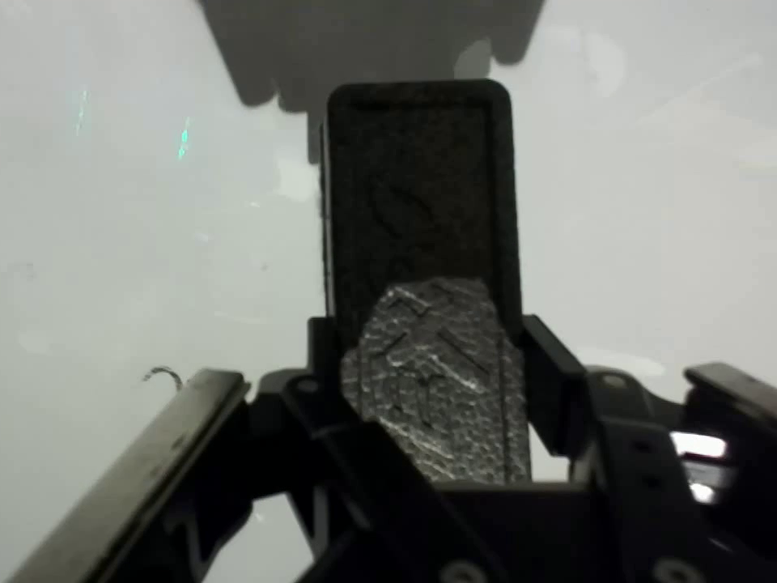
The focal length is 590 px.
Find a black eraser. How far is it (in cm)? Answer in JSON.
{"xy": [422, 185], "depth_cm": 15.3}
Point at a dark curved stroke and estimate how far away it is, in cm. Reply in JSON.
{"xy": [163, 370], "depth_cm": 23.0}
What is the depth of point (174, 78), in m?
0.237
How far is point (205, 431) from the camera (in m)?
0.106
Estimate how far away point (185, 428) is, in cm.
10.6
